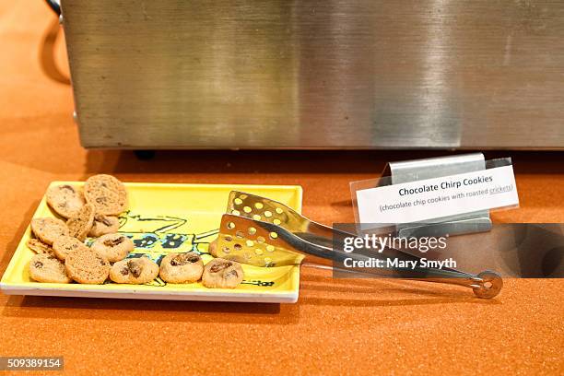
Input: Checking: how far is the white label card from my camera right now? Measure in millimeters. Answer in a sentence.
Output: The z-distance from the camera to the white label card is 881 mm.
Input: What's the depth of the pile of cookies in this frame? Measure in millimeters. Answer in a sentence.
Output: From where the picture was taken, the pile of cookies is about 855 mm away.
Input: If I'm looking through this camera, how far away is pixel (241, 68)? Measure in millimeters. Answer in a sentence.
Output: The camera's distance to pixel (241, 68) comes out to 910 mm.
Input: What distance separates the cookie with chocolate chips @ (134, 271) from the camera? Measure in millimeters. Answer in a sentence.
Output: The cookie with chocolate chips @ (134, 271) has a depth from the camera of 816 mm.
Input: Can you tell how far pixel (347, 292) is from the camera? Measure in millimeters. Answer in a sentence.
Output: From the lens, pixel (347, 292) is about 851 mm away.
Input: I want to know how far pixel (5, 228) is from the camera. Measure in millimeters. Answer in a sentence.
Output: Looking through the camera, pixel (5, 228) is about 932 mm away.
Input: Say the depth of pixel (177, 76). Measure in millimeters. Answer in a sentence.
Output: The image puts pixel (177, 76) at a depth of 916 mm.
